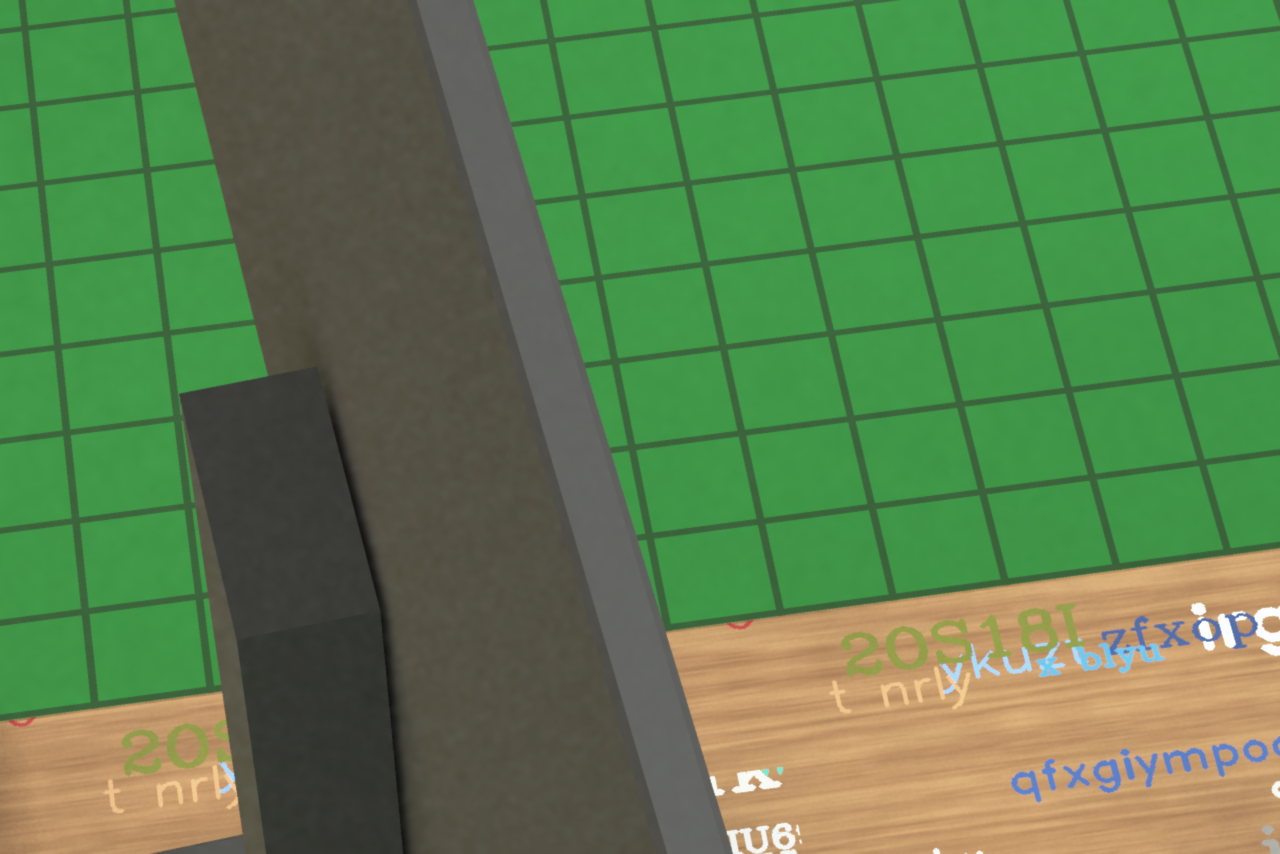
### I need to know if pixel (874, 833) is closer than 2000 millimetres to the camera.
Yes.

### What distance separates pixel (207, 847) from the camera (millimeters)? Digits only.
1078

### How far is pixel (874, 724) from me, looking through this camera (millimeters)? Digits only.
1109

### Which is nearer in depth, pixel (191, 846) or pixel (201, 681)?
pixel (191, 846)

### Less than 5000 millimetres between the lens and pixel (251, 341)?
Yes.

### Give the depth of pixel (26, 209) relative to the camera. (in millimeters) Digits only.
2335

